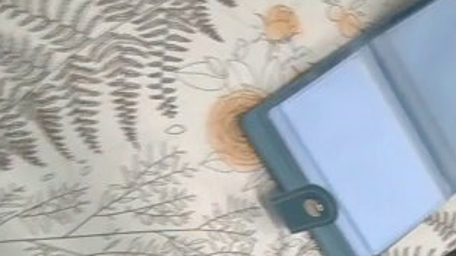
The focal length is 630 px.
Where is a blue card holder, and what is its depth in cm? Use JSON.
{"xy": [427, 103], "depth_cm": 33.3}
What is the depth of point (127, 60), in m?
0.30
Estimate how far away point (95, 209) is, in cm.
29.5
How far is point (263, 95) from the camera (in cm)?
32.1
